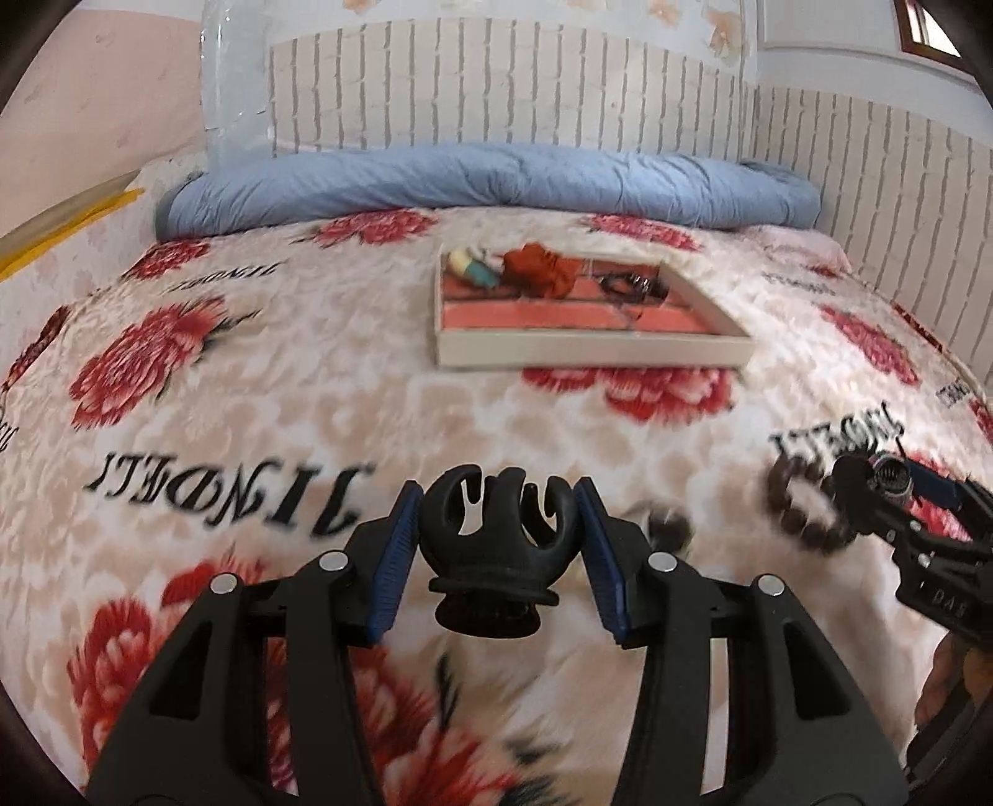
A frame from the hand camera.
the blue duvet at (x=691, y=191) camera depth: 0.831 m.
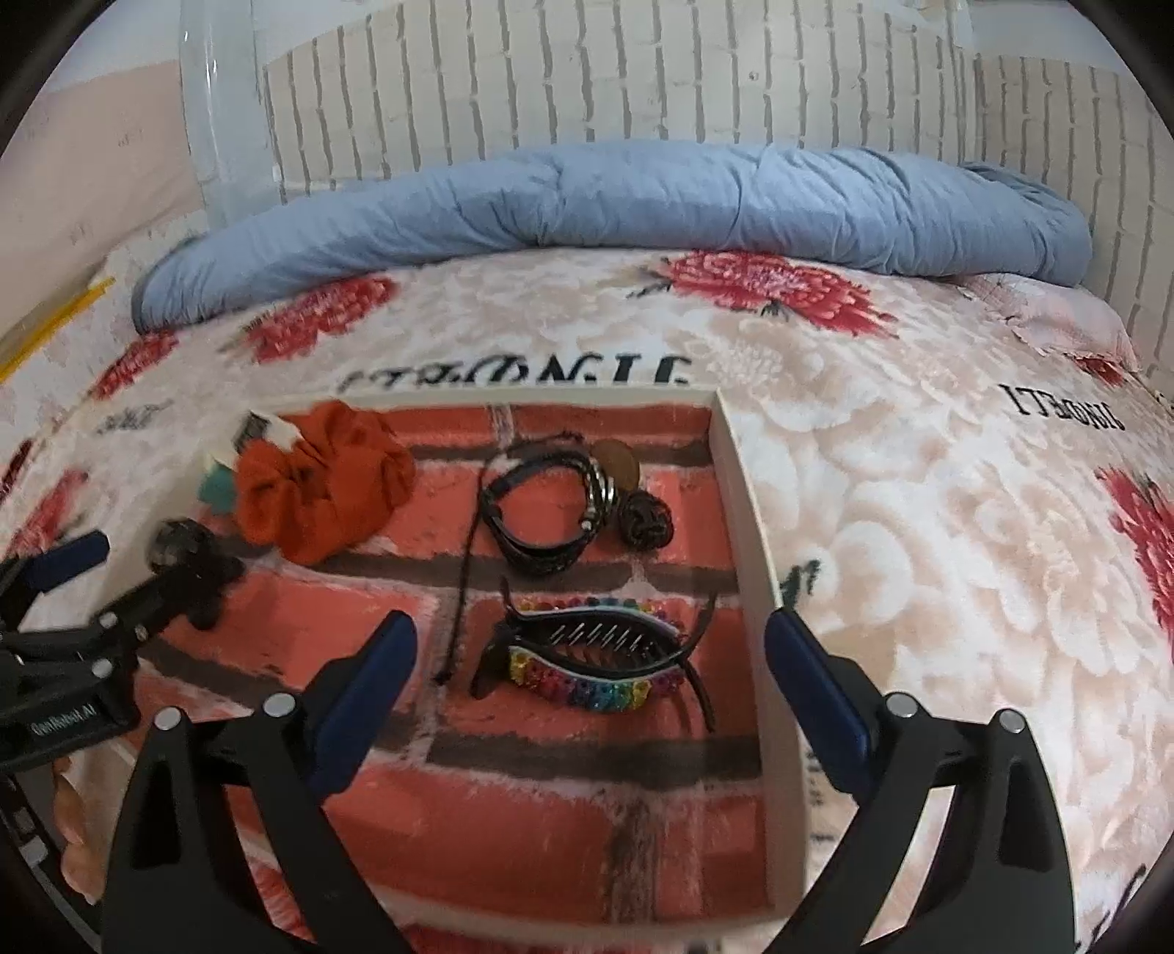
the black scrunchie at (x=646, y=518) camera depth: 0.193 m.
